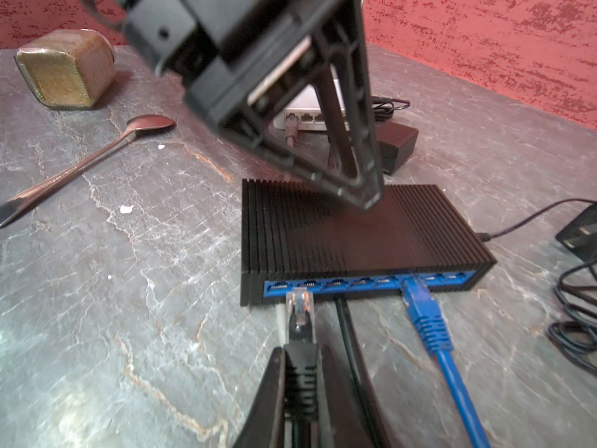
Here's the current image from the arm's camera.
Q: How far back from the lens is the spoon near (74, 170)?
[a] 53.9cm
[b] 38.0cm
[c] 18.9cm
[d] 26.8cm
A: [c]
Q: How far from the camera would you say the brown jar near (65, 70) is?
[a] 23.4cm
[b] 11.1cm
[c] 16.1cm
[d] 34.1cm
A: [a]
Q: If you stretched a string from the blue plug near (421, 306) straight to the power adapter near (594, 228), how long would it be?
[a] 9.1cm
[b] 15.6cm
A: [b]
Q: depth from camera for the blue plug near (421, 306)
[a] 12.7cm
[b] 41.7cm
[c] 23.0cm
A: [a]
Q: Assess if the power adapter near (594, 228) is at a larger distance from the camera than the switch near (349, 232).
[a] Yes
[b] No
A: [a]
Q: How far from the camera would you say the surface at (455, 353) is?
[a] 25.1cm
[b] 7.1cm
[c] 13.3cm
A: [c]
